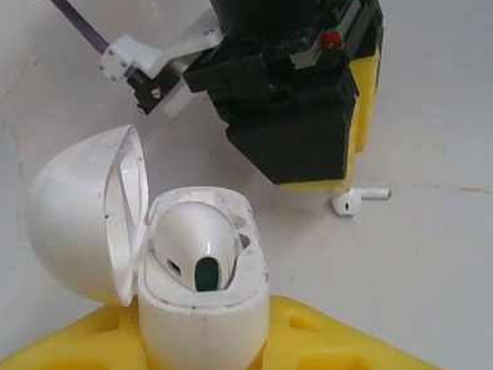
the lid camera depth - 3 inches
